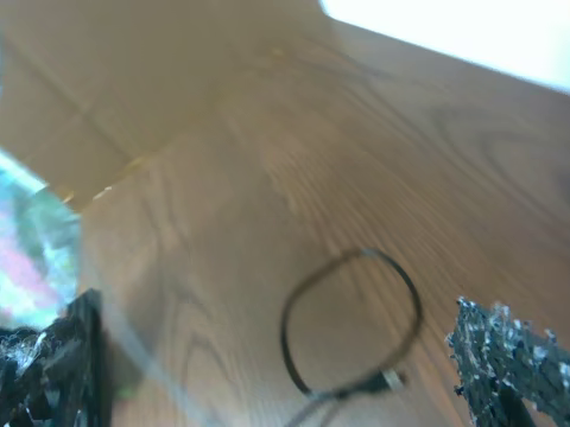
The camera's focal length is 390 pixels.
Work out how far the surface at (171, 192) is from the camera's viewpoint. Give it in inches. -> Approx. 31.5 inches
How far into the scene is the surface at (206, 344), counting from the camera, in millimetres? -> Approx. 513 millimetres
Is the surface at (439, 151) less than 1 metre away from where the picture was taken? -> Yes
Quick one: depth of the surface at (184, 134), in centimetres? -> Approx. 93.8 centimetres
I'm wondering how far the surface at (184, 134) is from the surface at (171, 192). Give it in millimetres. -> Approx. 204 millimetres
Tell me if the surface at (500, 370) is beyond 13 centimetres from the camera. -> No
